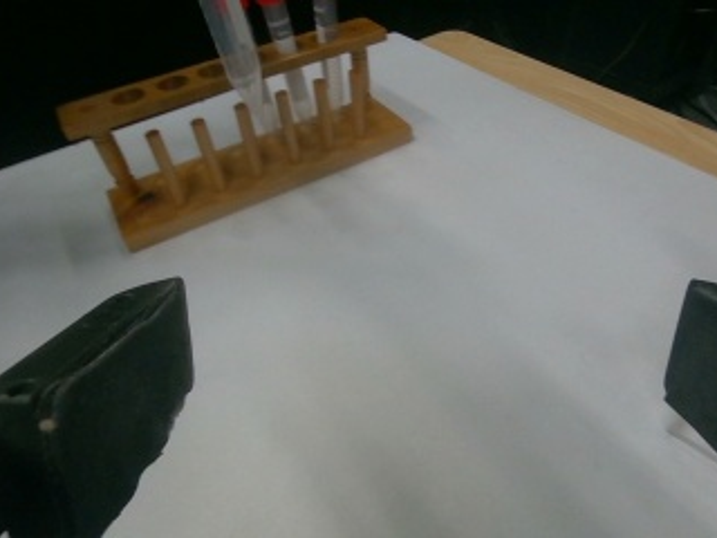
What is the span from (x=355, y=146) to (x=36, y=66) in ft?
2.533

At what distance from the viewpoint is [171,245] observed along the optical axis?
0.352 m

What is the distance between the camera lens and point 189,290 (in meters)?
0.319

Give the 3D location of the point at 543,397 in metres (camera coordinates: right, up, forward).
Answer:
(0.094, -0.066, 0.244)

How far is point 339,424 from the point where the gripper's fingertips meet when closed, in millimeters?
153

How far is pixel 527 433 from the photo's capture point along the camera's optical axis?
9.14 inches

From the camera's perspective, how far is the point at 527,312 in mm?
282

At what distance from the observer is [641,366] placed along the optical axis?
251 mm

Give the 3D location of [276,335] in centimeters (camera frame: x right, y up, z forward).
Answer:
(-4.7, -3.9, 28.8)

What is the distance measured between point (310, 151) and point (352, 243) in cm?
10.1

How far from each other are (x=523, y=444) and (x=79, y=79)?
1.005 m

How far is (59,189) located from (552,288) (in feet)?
1.294

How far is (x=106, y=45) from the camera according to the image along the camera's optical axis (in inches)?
35.88

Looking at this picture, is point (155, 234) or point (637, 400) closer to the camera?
point (637, 400)

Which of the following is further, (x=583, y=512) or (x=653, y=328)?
(x=653, y=328)

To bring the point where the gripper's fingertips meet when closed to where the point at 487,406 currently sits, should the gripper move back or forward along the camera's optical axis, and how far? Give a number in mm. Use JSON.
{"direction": "forward", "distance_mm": 132}

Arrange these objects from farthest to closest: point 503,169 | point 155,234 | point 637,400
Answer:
point 503,169 > point 155,234 > point 637,400

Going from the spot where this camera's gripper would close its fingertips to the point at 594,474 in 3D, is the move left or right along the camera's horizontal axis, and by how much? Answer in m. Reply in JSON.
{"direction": "right", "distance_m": 0.094}

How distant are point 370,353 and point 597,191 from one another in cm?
21.2

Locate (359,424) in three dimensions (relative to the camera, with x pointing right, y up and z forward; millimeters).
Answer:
(1, -78, 244)

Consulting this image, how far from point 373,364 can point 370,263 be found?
78 millimetres

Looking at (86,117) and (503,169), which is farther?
(503,169)

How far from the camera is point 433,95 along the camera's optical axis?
47.2 cm

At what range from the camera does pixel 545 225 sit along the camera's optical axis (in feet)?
1.089

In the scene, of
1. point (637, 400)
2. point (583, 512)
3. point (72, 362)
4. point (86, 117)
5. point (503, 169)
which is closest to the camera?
point (72, 362)

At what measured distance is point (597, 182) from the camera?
0.358m

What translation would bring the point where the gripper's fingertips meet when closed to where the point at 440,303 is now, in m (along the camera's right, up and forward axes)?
(0.036, -0.015, 0.182)
